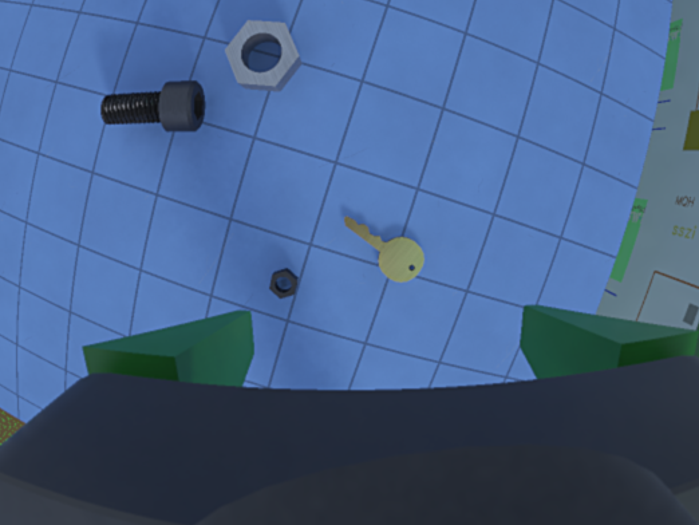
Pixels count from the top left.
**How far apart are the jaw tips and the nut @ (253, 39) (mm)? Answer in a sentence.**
The nut @ (253, 39) sits 192 millimetres from the gripper's fingertips.

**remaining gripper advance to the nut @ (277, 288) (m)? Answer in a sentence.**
The approach depth from the fingertips to the nut @ (277, 288) is about 0.131 metres.

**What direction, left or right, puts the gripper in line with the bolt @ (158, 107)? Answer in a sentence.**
Relative to the end effector, the bolt @ (158, 107) falls on the left.

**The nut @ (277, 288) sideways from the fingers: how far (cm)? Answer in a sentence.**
Seen from the wrist camera, the nut @ (277, 288) is offset from the fingertips by 6.1 centimetres left.

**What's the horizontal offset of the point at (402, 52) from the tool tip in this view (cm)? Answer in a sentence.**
The lateral offset of the point at (402, 52) from the gripper fingertips is 1.6 centimetres right.

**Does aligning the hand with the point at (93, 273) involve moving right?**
No.

